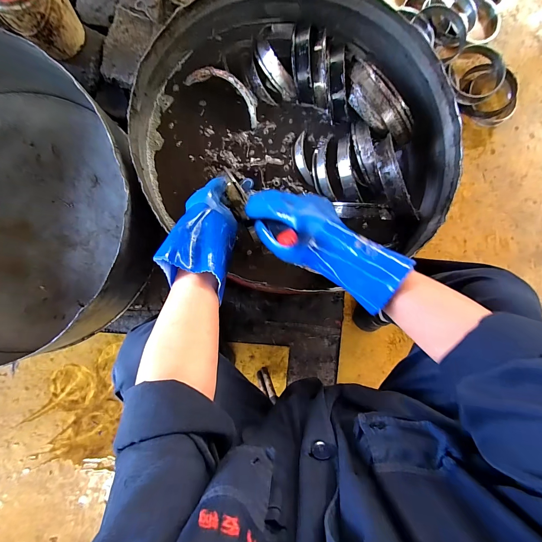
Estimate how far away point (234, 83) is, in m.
0.53
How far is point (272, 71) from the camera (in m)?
0.54
